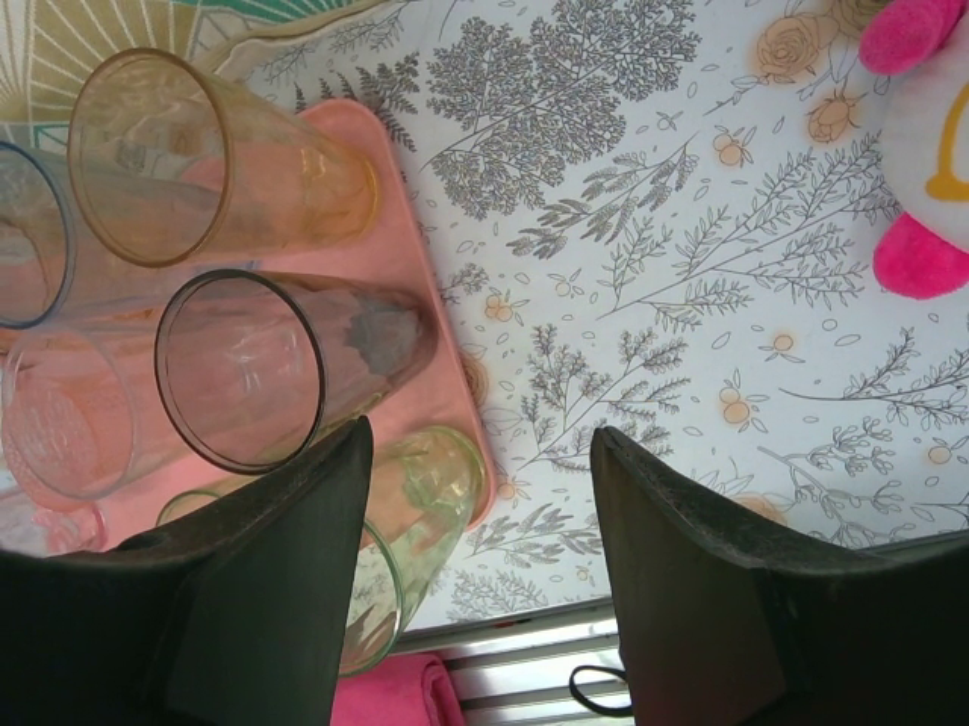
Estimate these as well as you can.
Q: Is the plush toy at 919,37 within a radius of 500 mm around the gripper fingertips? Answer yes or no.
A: Yes
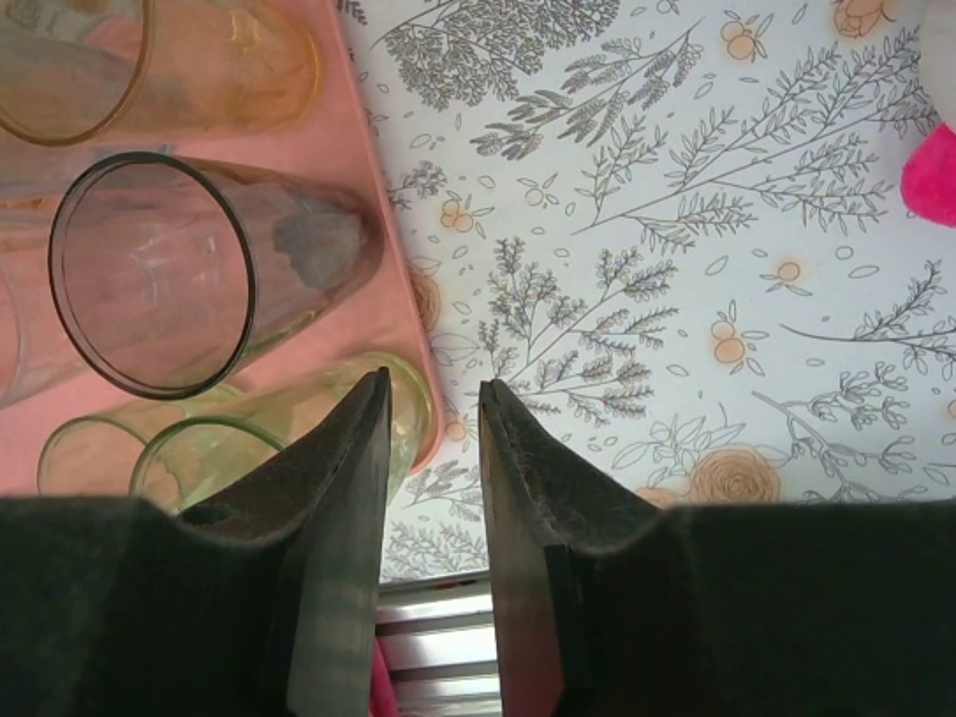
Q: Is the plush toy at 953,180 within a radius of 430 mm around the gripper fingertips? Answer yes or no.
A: Yes
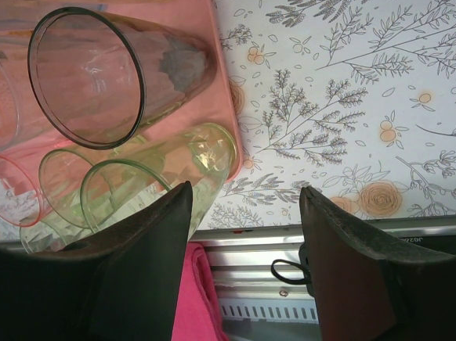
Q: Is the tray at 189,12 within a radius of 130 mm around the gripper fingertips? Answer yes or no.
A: No
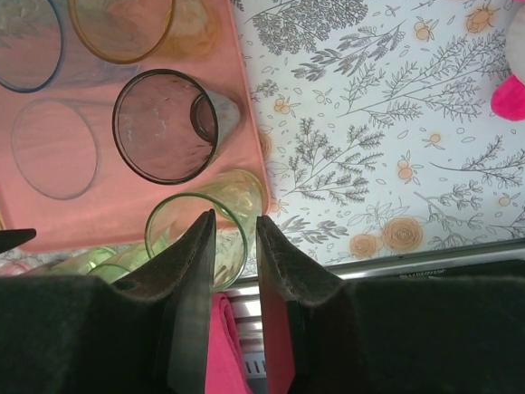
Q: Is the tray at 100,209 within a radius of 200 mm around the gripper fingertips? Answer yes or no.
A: No
